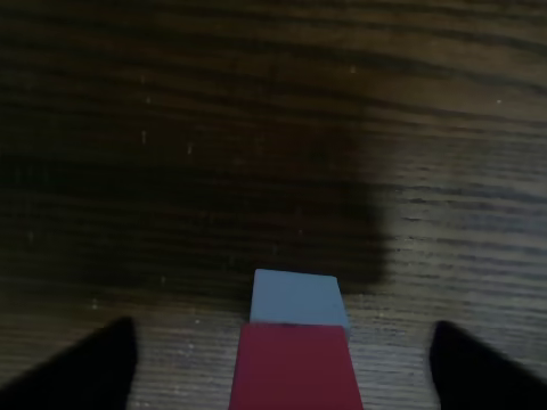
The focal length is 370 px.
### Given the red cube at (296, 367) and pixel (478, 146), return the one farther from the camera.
Pixel (478, 146)

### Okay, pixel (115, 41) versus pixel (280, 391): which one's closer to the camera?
Pixel (280, 391)

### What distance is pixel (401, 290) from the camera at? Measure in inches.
4.7 inches

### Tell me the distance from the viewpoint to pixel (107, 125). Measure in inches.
4.0 inches

